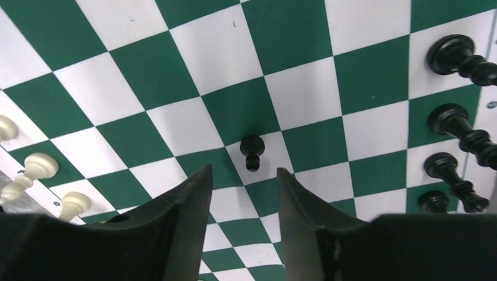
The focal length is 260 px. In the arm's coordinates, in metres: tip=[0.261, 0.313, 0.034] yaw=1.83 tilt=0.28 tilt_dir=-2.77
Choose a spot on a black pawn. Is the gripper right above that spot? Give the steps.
Black pawn: at (450, 57)
Going straight down, the gripper lands at: (244, 164)
Error right in the picture ≈ 0.099 m
Error up in the picture ≈ 0.065 m
Picture right, in the arm's axes = (cos(yaw), sin(yaw)) = (cos(1.83), sin(1.83)) = (-0.256, 0.967)
Picture up, in the arm's axes = (-sin(yaw), cos(yaw)) = (-0.967, -0.256)
Move = error right × picture right + error up × picture up = 0.099 × (-0.256, 0.967) + 0.065 × (-0.967, -0.256) = (-0.088, 0.079) m
Target = tip + move = (0.261, 0.313) + (-0.088, 0.079) = (0.173, 0.392) m
Distance to move = √((-0.088)² + 0.079²) = 0.118 m
Lined up (within 0.02 m)? 0.118 ≥ 0.02, so no
